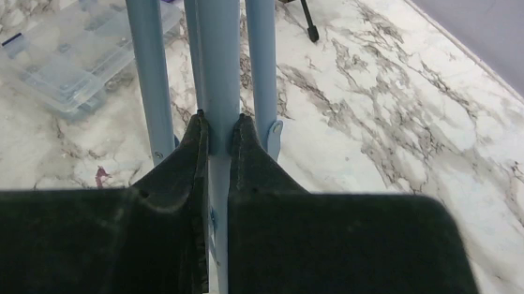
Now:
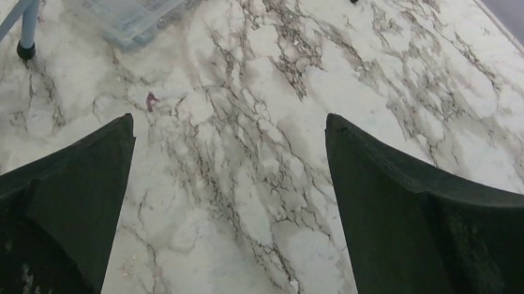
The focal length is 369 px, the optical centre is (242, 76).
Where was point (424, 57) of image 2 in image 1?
[393, 91]
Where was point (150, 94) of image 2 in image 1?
[100, 168]
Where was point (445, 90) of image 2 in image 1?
[421, 125]
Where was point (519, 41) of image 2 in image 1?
[486, 63]
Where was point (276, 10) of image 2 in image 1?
hidden
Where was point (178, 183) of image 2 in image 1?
hidden
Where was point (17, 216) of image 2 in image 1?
on the gripper
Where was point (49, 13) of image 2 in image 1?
out of view
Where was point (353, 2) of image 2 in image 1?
[314, 41]
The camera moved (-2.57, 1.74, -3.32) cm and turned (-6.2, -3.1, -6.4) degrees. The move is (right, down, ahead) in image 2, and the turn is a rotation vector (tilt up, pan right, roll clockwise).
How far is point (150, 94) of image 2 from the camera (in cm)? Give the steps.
Match in image 1: (100, 168)
Lens distortion: small
Without the rotation = (100, 168) rotated by (6.2, 3.1, 6.4) degrees = (118, 111)
Shift in x = 118 − 150 = -32 px
Pixels from centre = 118 − 242 = -124 px
Depth = (focal length × move right − pixels from centre × move ahead) ÷ shift = (369 × (-2.57) − (-124) × (-3.32)) ÷ (-32) = (-948.33 − 411.68) ÷ (-32) = -1360.01 ÷ (-32) = 42.5 cm
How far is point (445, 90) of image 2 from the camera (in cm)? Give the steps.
Match in image 1: (421, 125)
Lens distortion: small
Without the rotation = (421, 125) rotated by (6.2, 3.1, 6.4) degrees = (440, 107)
Shift in y = 107 − 90 = 17 px
Pixels from centre = 107 − 76 = 31 px
Depth = (focal length × move down − pixels from centre × move ahead) ÷ shift = (369 × 1.74 − 31 × (-3.32)) ÷ 17 = (642.06 − (-102.92)) ÷ 17 = 744.98 ÷ 17 = 43.8 cm
